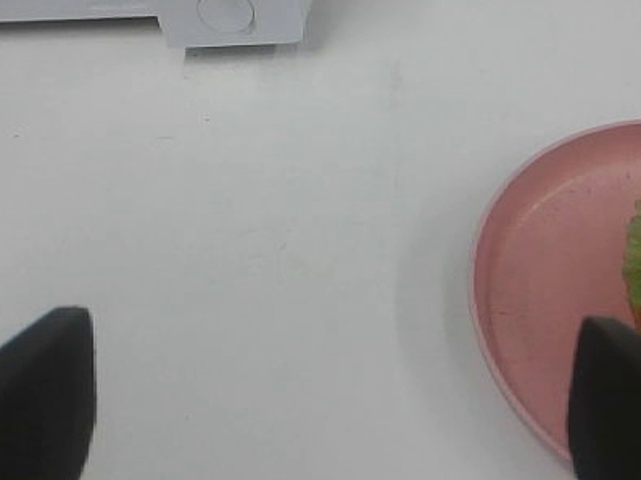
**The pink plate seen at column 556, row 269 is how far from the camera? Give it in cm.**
39.6 cm

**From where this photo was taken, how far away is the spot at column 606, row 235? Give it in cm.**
40.2 cm

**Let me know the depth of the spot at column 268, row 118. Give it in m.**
0.491 m

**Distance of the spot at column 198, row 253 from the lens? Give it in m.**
0.439 m

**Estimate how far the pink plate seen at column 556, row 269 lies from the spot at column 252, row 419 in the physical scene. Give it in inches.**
6.4 in

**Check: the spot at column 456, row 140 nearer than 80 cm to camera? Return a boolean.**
true

